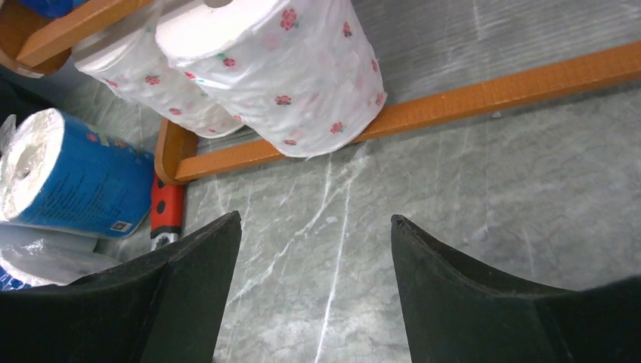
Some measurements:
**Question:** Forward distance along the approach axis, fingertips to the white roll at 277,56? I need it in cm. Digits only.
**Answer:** 7

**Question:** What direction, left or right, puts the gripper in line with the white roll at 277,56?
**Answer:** left

